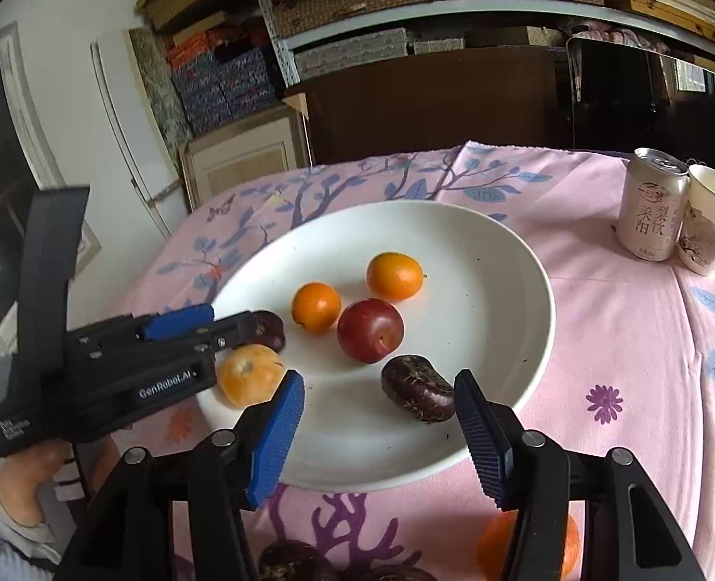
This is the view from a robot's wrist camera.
farther target (point 290,537, point 382,195): Point 382,195
point 206,98 distance to camera: 112 cm
Euclidean distance point 465,454 to point 454,504: 4 cm
